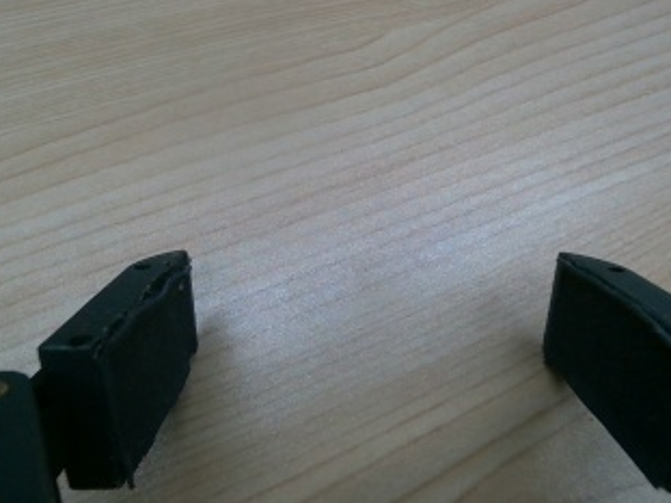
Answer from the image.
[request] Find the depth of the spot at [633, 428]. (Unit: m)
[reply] 0.072 m
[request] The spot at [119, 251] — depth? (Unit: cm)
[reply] 11.4 cm
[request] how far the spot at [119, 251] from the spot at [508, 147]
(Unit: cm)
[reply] 10.7 cm
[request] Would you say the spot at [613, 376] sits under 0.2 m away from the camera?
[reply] Yes
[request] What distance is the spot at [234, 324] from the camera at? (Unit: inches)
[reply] 4.2 in
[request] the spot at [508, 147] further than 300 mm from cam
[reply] No
